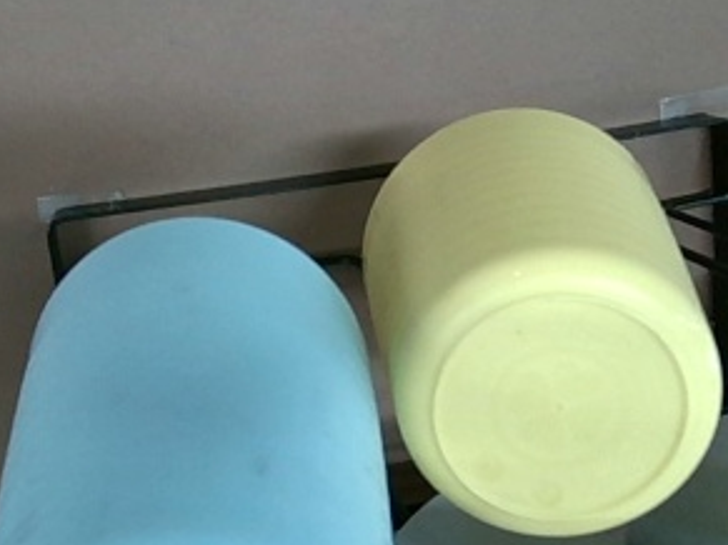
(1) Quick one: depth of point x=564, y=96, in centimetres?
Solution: Looks like 33.1 centimetres.
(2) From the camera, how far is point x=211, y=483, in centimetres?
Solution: 12.6 centimetres or so.
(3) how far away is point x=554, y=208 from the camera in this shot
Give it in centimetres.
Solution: Maybe 18.7 centimetres.
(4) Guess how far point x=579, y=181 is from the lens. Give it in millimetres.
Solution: Close to 199 millimetres.
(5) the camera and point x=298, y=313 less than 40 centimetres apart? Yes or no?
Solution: yes
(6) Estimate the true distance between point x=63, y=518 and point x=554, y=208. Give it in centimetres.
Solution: They're about 10.7 centimetres apart.
